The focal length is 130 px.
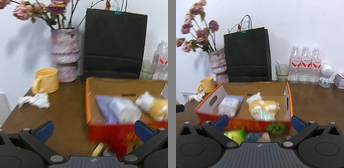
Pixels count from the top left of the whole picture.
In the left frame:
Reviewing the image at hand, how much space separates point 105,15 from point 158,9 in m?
0.314

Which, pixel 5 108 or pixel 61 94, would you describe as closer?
pixel 61 94

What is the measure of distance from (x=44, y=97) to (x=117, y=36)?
369mm

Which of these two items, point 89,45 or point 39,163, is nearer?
point 39,163

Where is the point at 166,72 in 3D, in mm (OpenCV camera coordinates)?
(445, -71, 585)

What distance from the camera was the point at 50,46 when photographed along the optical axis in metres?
0.627

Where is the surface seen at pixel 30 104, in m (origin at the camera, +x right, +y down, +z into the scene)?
(-0.192, 0.070, 0.424)

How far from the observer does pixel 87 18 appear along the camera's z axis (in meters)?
0.461

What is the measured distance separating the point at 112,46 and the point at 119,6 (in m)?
0.228

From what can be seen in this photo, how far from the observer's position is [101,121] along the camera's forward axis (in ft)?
1.118

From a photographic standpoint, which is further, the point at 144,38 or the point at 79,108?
the point at 144,38

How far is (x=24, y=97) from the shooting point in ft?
1.359

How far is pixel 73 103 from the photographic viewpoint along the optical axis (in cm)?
43.6

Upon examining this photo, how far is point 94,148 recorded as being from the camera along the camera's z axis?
0.865 ft

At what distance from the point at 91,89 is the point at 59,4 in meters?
0.324

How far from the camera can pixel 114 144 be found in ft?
0.768

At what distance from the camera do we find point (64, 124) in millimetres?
340
